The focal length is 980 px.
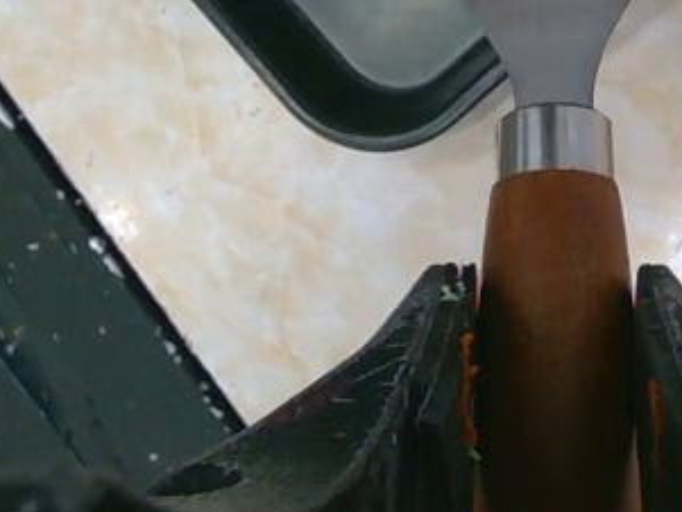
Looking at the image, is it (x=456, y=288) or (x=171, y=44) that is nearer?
(x=456, y=288)

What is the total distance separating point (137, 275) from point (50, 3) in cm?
10.2

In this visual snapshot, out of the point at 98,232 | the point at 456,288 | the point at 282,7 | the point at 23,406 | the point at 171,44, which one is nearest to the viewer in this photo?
the point at 456,288

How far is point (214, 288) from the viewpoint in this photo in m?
0.380

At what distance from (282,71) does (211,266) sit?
0.289ft

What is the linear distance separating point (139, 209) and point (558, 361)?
0.882 ft

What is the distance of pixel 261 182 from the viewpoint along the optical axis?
0.359 meters

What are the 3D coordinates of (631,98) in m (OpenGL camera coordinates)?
(0.092, 0.050, -0.301)

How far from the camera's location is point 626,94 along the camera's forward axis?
0.987ft

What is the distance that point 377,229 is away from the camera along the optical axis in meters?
0.348

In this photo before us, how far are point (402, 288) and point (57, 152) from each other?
0.445 feet

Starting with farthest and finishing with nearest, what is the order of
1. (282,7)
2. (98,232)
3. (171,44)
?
(98,232) → (171,44) → (282,7)

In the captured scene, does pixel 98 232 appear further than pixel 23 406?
No

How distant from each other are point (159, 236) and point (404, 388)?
0.959 ft

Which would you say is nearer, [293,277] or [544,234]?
[544,234]

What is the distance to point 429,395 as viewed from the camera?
0.098 metres

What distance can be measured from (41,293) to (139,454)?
0.071 m

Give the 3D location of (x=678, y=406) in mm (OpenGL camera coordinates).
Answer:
(31, -14, -89)

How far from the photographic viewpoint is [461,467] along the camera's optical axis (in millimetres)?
112

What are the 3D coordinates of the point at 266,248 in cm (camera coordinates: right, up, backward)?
(-2.5, 0.3, -36.7)

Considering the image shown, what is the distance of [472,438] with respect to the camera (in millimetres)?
126

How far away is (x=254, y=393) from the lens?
0.388 meters

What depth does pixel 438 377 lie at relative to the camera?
0.338ft
